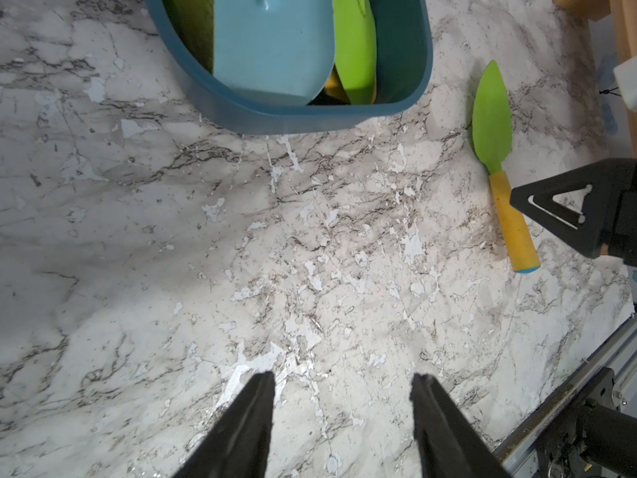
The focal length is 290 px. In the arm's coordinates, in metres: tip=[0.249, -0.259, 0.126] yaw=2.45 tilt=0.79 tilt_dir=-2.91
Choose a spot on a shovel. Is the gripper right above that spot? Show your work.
Shovel: at (492, 123)
Where the gripper would land: (252, 326)
Offset right in the image: about 0.253 m
Offset up in the image: about 0.182 m
Image right, in the arm's axes = (cos(yaw), sin(yaw)) = (cos(2.45), sin(2.45)) = (-0.770, 0.638)
Image up, in the arm's axes = (-sin(yaw), cos(yaw)) = (-0.638, -0.770)
Move = offset right * image right + offset up * image up = 0.253 * (-0.770, 0.638) + 0.182 * (-0.638, -0.770) = (-0.311, 0.021) m
Goal = tip + move = (0.249, -0.259) + (-0.311, 0.021) = (-0.062, -0.238) m
Length of the move = sqrt((-0.311)^2 + 0.021^2) = 0.312 m
Lined up (within 0.02 m)? 0.312 >= 0.02, so no
